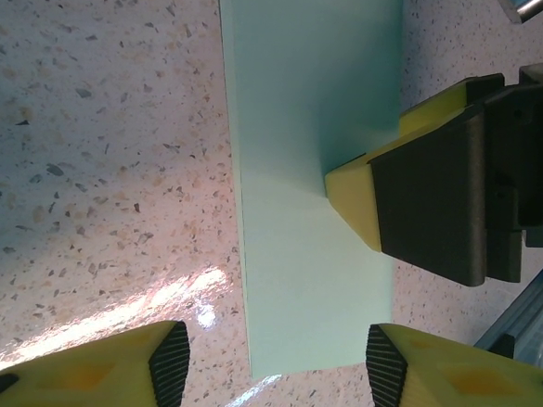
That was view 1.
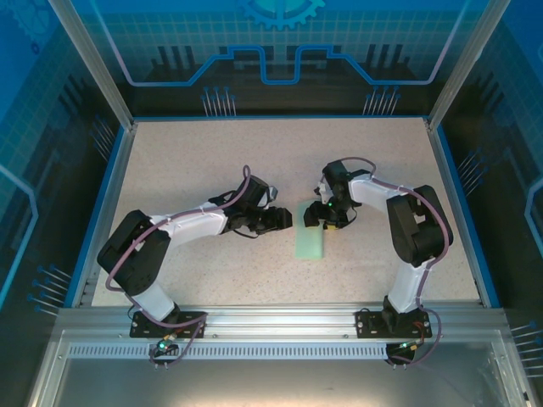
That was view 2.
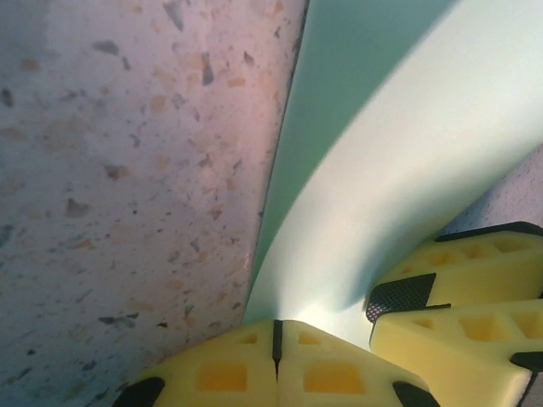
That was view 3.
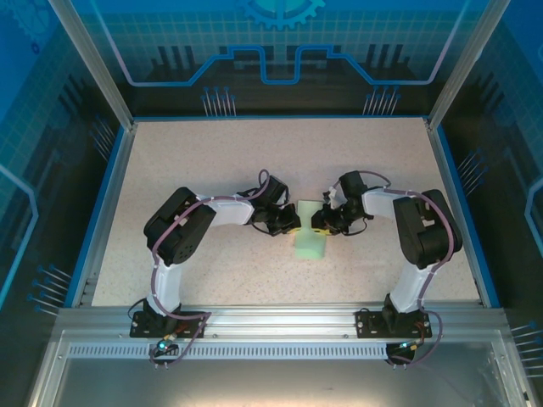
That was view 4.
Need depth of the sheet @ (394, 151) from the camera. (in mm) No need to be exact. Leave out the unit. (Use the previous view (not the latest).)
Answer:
102
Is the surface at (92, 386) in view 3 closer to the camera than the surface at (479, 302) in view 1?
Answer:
Yes
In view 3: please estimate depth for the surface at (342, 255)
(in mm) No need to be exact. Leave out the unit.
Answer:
104
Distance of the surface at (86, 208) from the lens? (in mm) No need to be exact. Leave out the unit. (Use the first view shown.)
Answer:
122
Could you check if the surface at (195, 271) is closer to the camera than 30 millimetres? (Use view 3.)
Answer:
No
